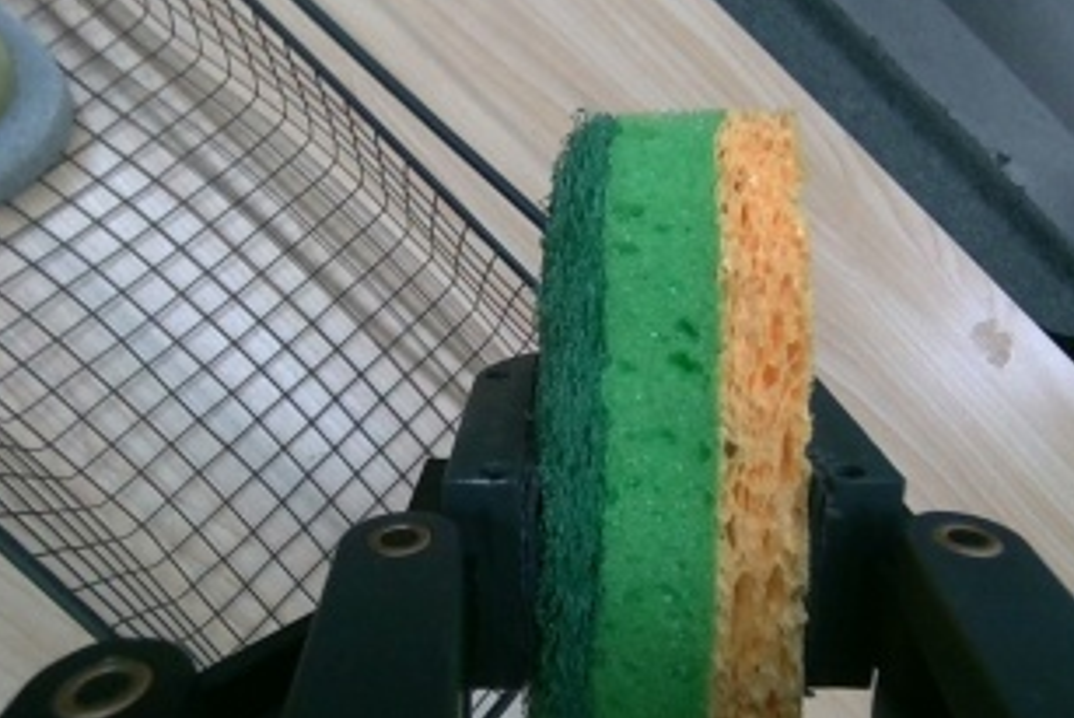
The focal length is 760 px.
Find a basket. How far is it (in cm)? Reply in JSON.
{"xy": [162, 359], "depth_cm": 26.5}
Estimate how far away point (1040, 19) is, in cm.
144.8
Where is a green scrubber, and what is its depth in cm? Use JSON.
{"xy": [631, 288], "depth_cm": 7.2}
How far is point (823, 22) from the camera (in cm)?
127.1
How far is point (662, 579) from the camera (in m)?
0.069
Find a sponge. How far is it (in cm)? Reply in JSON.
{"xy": [673, 394], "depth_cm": 7.1}
